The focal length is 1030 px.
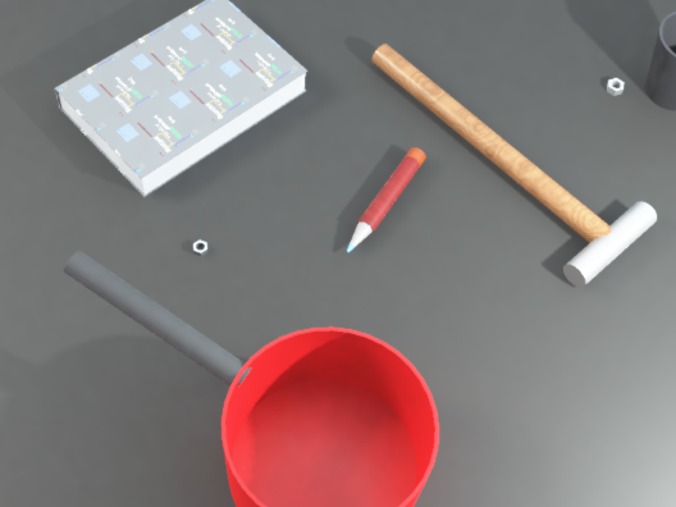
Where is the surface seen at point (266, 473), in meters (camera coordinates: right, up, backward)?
(-0.060, -0.187, -0.876)

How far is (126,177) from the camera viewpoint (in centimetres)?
102.8

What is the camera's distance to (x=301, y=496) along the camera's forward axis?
34.17 inches

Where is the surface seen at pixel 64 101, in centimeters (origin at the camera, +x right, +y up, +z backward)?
(-28.0, 15.6, -104.9)

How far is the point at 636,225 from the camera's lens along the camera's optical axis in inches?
39.71

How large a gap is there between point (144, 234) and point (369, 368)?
10.54 inches

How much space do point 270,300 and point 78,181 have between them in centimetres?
23.4

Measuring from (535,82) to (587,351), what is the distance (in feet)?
1.063

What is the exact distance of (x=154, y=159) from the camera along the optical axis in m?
1.004

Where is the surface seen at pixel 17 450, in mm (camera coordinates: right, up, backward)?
(-274, -168, -876)

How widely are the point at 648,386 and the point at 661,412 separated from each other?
27mm

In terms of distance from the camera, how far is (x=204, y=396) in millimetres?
913

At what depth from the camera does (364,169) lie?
41.47 inches

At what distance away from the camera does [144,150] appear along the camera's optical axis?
3.309 ft

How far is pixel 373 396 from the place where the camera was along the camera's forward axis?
0.919 meters

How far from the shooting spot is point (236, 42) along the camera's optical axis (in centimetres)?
108.9

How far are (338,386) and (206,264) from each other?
0.177 metres
